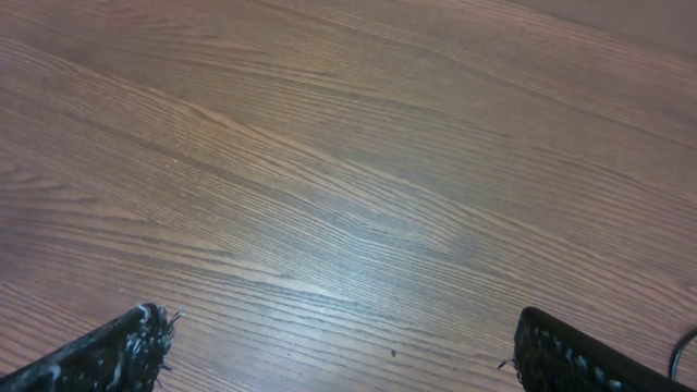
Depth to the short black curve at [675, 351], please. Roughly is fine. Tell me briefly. The z-distance from the camera to the short black curve at [675, 351] is 40 cm.
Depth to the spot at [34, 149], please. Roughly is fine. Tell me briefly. The z-distance from the camera to the spot at [34, 149] is 45 cm.
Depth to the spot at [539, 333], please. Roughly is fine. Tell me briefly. The z-distance from the camera to the spot at [539, 333] is 8 cm.
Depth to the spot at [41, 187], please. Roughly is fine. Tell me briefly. The z-distance from the camera to the spot at [41, 187] is 43 cm.
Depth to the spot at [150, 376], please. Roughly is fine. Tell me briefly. The z-distance from the camera to the spot at [150, 376] is 9 cm.
